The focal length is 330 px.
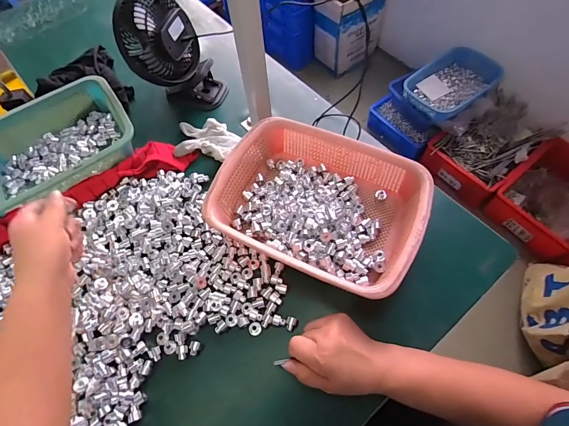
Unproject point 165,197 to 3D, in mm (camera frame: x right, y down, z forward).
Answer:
(-196, -26, 545)

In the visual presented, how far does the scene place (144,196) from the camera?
21.70 inches

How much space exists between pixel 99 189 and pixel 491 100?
53.44 inches

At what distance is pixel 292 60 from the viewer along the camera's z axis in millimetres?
1697

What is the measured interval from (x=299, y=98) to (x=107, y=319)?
20.87 inches

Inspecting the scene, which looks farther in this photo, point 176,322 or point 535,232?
point 535,232

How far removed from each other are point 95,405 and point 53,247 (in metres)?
0.209

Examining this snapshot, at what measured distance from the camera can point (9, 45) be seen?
764 millimetres

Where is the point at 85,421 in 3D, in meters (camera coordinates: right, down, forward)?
(-0.241, 0.253, 0.409)

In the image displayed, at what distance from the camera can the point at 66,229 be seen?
39.5 cm

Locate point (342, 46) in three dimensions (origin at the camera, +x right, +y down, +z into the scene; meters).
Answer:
(0.262, -0.759, 1.477)

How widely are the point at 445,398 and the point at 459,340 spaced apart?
939 mm

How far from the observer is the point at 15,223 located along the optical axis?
369 mm

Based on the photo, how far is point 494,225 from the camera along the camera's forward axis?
1.303 meters

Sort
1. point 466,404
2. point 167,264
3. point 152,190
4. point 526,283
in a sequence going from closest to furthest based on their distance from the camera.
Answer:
point 466,404 < point 167,264 < point 152,190 < point 526,283

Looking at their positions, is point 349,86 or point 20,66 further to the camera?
point 349,86

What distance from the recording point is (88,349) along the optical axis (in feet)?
1.489

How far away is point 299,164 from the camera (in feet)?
1.847

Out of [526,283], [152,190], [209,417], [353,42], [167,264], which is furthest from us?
[353,42]

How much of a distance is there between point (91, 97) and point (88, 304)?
39.0 centimetres

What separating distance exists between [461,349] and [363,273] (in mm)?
957

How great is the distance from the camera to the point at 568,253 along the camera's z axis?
3.572 ft

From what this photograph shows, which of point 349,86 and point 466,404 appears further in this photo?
point 349,86
